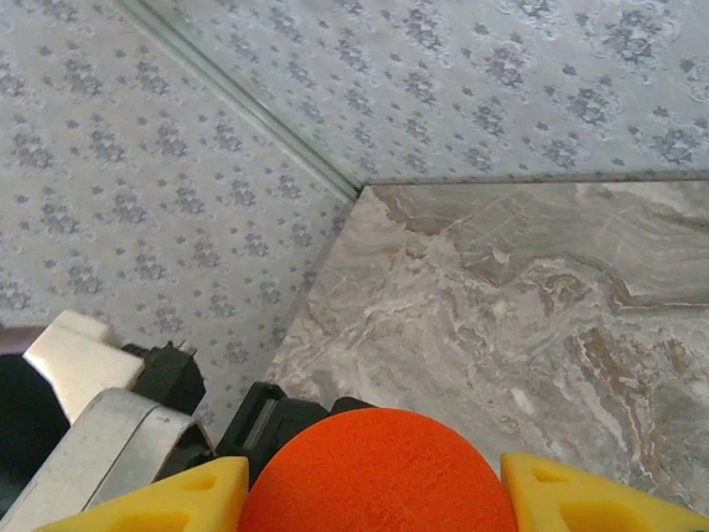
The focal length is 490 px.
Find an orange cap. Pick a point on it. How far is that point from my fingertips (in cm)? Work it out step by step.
Where the fingertips would meet: at (371, 481), depth ≈ 9.3 cm
Orange cap: at (377, 502), depth ≈ 7.6 cm
Forward = object depth − fingertip depth = 7.6 − 9.3 = -1.7 cm
Right of the fingertips ≈ 0.1 cm
Down from the fingertips ≈ -0.3 cm
Total distance = √(forward² + right² + down²) = √((-1.7)² + 0.1² + (-0.3)²) = 1.7 cm
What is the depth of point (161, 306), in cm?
73.6
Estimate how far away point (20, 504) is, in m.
0.092
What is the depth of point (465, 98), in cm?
52.7
